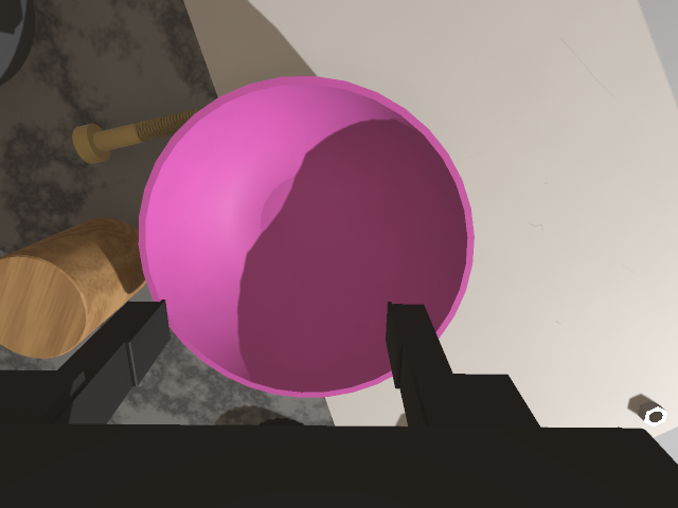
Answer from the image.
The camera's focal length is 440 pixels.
- distance from the bowl near (303, 233) to the cylinder near (67, 286) (centimetres): 11.4
- estimated depth of the cylinder near (67, 286) (centimetres): 18.4
- deeper object, the nut near (654, 417) vs the bolt near (103, 142): nut
